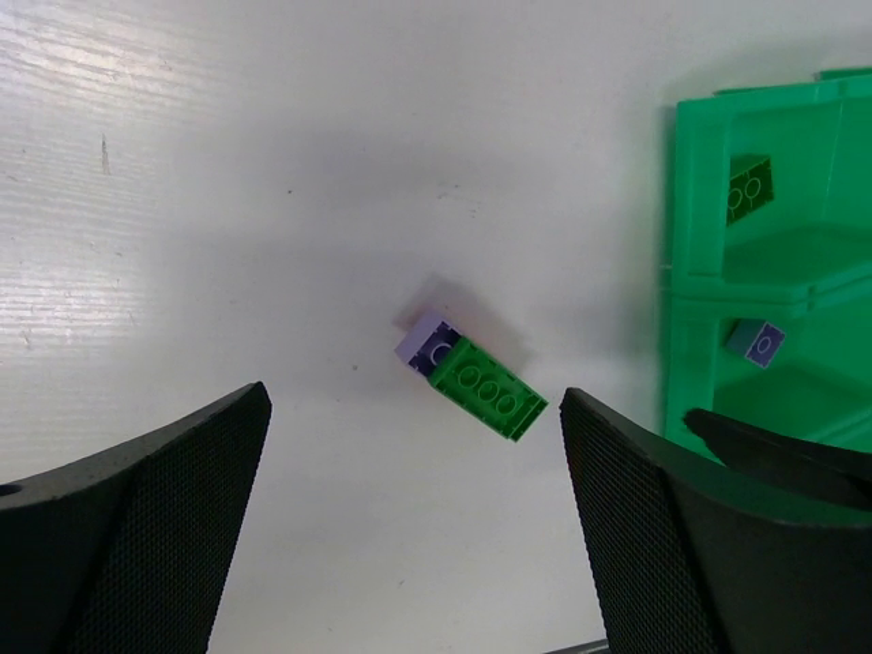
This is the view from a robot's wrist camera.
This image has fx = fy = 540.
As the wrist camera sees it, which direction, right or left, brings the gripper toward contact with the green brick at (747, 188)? Right.
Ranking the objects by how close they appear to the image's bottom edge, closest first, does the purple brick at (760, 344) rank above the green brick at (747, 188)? Yes.
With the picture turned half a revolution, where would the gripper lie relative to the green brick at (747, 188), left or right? Right.
